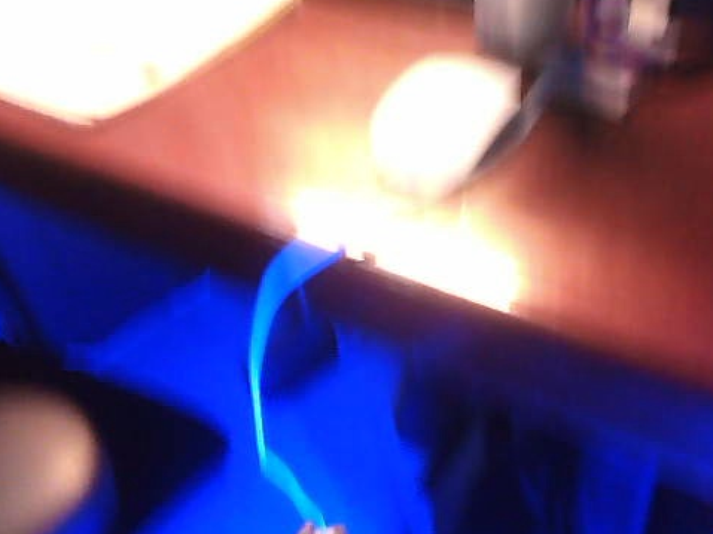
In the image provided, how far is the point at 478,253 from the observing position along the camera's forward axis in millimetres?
305

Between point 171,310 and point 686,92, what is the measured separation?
115.6 cm

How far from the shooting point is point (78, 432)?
0.323 m

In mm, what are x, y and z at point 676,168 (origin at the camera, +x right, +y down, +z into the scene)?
(165, -51, 342)

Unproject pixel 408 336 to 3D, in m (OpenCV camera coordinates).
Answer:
(0.025, 0.033, 0.321)

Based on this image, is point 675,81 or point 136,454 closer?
point 675,81

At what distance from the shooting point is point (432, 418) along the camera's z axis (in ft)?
3.585

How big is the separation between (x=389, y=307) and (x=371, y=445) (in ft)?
2.658

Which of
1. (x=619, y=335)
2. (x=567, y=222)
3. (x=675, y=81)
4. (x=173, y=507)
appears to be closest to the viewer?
(x=619, y=335)

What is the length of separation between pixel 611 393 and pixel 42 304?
3.526ft

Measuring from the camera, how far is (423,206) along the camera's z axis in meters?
0.333

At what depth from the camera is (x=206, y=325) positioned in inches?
53.24

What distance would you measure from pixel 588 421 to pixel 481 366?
51 mm

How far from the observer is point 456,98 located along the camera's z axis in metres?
0.394

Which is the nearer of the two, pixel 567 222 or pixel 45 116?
pixel 567 222

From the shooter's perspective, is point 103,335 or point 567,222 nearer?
point 567,222

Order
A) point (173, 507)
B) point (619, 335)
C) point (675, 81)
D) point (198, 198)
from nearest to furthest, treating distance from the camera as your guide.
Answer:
1. point (619, 335)
2. point (198, 198)
3. point (675, 81)
4. point (173, 507)

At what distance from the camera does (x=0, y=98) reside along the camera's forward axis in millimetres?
440

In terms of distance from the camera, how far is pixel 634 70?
412mm

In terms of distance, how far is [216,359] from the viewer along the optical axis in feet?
4.214

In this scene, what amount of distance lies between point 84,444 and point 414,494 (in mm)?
773

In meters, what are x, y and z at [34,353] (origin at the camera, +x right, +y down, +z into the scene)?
(-0.294, 0.079, 0.638)

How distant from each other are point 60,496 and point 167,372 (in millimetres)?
1004
